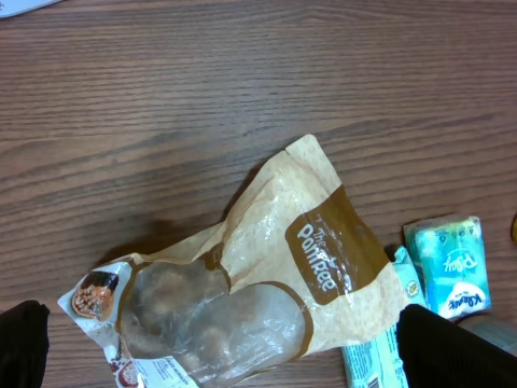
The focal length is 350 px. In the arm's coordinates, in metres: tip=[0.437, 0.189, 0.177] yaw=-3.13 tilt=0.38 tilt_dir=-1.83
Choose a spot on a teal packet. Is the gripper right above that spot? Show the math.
Teal packet: pixel (374, 364)
Spot straight below the gripper: (207, 221)
Gap right in the picture: about 0.129 m
Gap up in the picture: about -0.109 m
Picture right, in the arm's axes = (cos(yaw), sin(yaw)) = (cos(-3.13), sin(-3.13)) = (-1.000, -0.012)
Picture up, in the arm's axes = (-sin(yaw), cos(yaw)) = (0.012, -1.000)
Move = gap right * picture right + gap up * picture up = 0.129 * (-1.000, -0.012) + (-0.109) * (0.012, -1.000) = (-0.130, 0.107) m
Target = tip + move = (0.437, 0.189) + (-0.130, 0.107) = (0.307, 0.296) m
Distance to move = sqrt((-0.130)^2 + 0.107^2) = 0.168 m
Lined up (within 0.02 m)? 0.168 >= 0.02, so no
